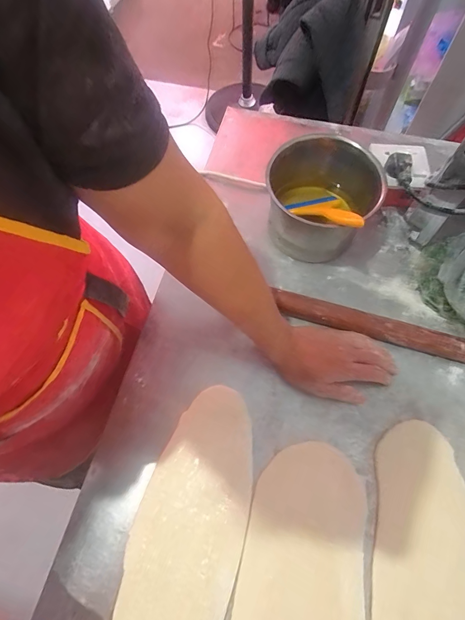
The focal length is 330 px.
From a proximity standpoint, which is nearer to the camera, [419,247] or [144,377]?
[144,377]

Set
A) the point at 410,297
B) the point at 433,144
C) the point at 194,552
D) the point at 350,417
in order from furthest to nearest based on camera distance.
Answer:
1. the point at 433,144
2. the point at 410,297
3. the point at 350,417
4. the point at 194,552

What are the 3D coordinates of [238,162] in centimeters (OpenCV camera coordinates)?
(1.1, -27.2, 59.2)

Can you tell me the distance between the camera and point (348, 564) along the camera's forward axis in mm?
349

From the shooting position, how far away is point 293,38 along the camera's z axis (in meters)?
0.606

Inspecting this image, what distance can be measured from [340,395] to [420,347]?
12.9 cm

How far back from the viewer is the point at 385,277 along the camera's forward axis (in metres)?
0.480

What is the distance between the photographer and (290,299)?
436 millimetres

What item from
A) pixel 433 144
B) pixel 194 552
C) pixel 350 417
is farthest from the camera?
pixel 433 144

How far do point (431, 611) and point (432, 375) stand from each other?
0.240 metres

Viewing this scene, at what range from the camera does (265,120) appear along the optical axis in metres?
0.600

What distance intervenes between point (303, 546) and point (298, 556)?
11 mm

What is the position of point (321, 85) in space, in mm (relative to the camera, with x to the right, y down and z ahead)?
(170, -429, 602)

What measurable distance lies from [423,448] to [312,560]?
0.175 metres

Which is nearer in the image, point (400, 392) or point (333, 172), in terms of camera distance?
point (400, 392)

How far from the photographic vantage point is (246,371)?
1.425 feet

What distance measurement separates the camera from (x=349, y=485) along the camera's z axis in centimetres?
38.0

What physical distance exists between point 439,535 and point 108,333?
1.487 feet

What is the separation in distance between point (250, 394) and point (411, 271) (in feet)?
0.996

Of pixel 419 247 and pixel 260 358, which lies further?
pixel 419 247

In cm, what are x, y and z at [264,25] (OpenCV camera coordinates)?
(22.1, -193.0, 213.4)

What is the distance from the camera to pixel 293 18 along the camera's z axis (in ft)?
1.916

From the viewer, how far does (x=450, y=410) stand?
1.335 ft
